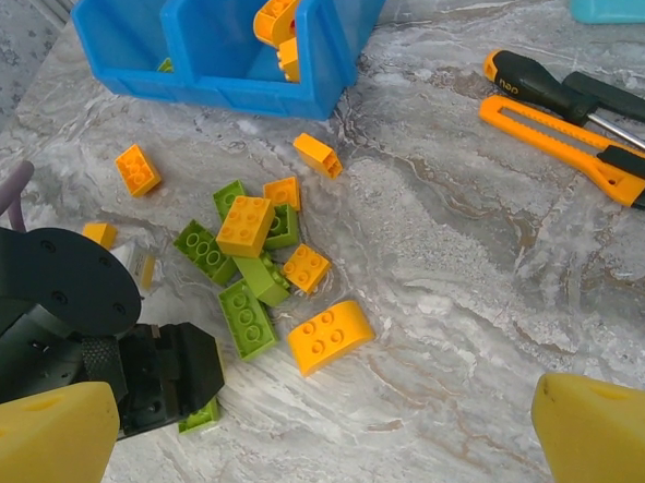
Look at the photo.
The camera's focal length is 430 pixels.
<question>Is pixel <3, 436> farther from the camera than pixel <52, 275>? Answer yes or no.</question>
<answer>no</answer>
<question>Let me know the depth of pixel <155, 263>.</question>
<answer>around 16.6 inches</answer>
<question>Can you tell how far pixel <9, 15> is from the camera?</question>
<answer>around 26.5 inches</answer>
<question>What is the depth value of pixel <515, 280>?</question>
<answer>around 11.9 inches</answer>
